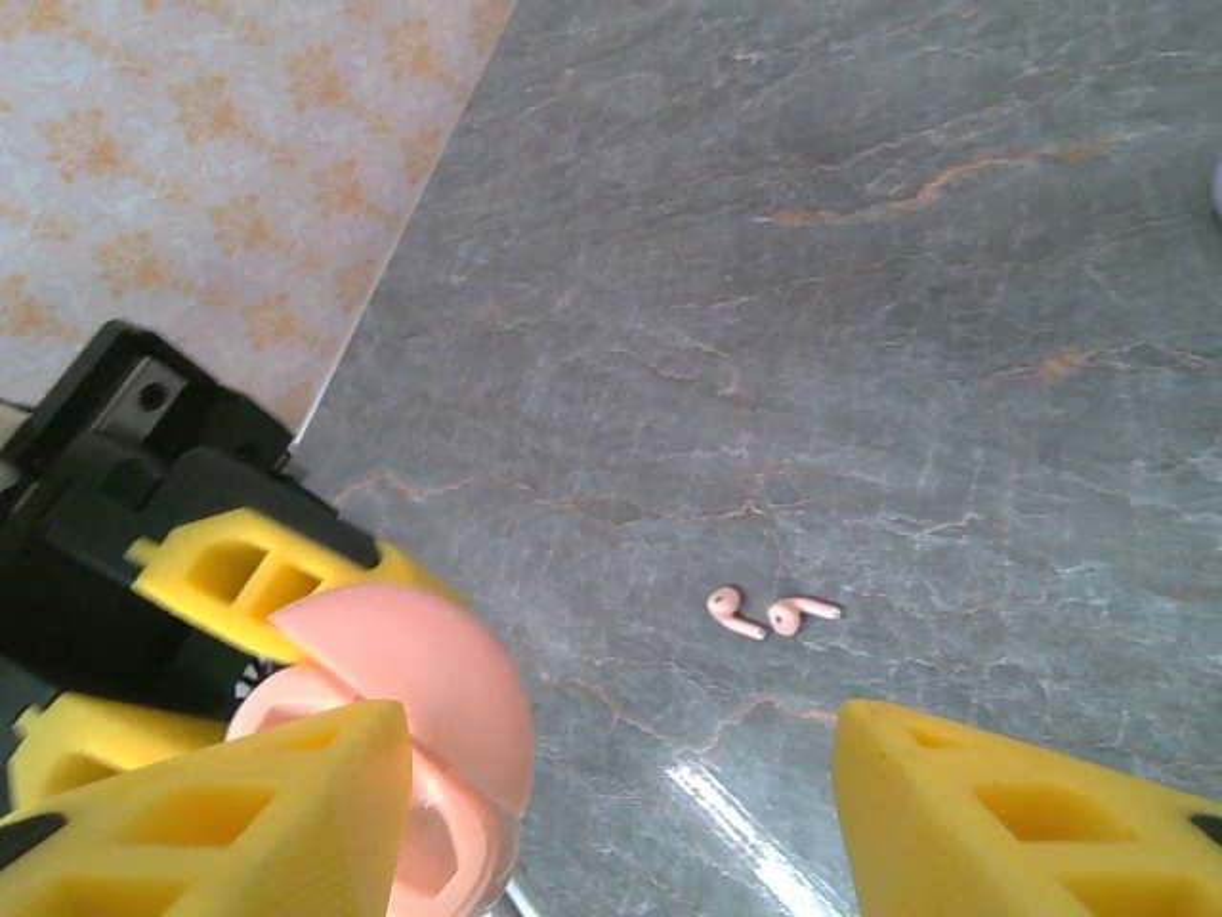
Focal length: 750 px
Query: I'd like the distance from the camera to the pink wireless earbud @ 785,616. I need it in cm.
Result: The camera is 34.4 centimeters from the pink wireless earbud @ 785,616.
